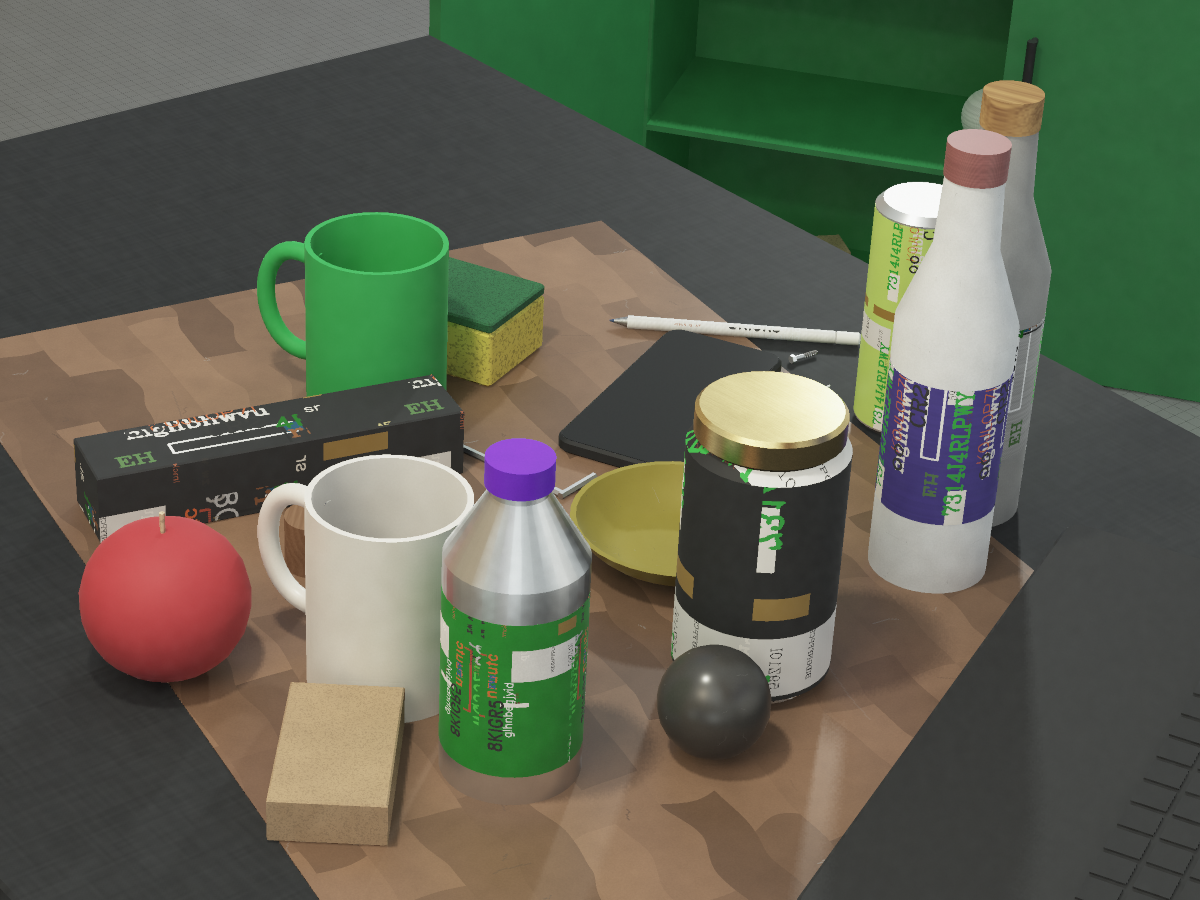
the ball est. width	51 millimeters.
grip width for the jar	74 millimeters.
longest side of the bottle seen at <514, 635>	165 millimeters.
the bottle seen at <514, 635> grasp width	63 millimeters.
the jar length	129 millimeters.
viewer distance to the mug seen at <365, 307>	1392 millimeters.
